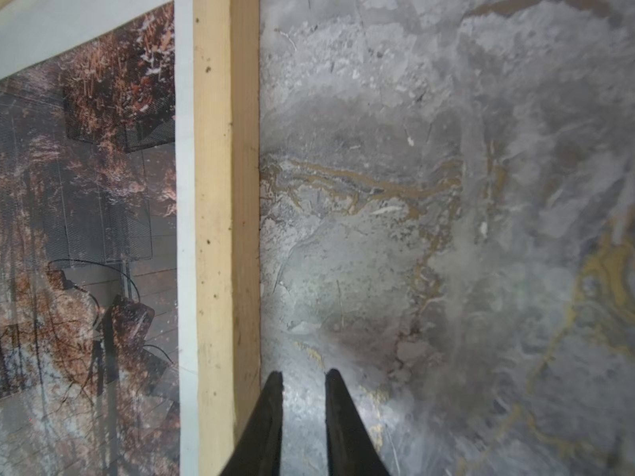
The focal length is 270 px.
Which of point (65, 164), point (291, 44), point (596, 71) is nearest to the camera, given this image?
point (596, 71)

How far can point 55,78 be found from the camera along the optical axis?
15.7cm

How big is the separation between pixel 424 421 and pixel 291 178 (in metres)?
0.102

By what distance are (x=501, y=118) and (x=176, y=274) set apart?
0.149 metres

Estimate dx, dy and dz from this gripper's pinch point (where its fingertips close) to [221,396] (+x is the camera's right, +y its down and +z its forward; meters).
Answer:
(-0.035, 0.015, 0.019)

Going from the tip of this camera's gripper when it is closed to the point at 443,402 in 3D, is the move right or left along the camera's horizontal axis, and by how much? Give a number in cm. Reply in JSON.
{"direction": "right", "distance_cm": 5.1}

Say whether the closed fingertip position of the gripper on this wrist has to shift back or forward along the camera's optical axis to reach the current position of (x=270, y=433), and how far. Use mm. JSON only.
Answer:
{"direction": "back", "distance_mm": 28}

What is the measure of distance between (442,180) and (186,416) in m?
0.154

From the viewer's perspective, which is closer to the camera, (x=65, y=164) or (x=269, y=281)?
(x=269, y=281)

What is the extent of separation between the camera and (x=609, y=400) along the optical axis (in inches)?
3.28

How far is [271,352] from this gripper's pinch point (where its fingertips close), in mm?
32

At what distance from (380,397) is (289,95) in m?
0.122

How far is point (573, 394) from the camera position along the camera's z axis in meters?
0.086

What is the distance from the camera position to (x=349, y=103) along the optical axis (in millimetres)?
104

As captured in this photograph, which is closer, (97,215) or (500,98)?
(500,98)

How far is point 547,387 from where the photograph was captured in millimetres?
88

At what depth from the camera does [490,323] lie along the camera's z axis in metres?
0.092

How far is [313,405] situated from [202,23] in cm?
16.1

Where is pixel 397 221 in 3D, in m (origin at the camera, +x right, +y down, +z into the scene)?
(0.029, -0.006, 0.101)

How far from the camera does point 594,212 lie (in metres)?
0.082

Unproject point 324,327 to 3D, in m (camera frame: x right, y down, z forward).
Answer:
(0.002, 0.035, 0.113)

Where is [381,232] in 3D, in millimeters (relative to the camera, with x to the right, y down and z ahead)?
(24, -2, 103)

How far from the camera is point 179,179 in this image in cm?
12.3

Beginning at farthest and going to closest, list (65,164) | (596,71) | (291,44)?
1. (65,164)
2. (291,44)
3. (596,71)

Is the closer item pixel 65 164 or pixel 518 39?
pixel 518 39

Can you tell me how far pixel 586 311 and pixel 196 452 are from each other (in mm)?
162

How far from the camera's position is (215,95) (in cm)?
10.7
